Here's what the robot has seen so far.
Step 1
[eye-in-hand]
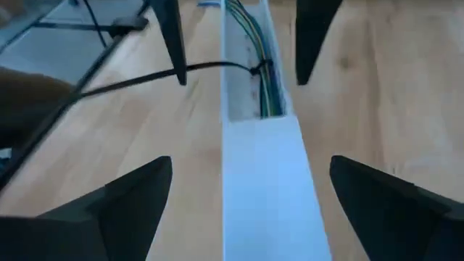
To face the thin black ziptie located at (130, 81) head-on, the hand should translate 13 centimeters left and 1 centimeter up.
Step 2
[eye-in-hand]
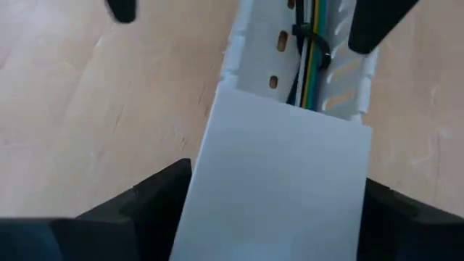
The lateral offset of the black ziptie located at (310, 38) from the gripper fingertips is 3 centimeters right.
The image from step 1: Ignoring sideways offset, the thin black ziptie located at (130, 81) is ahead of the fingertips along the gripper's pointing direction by 18 centimeters.
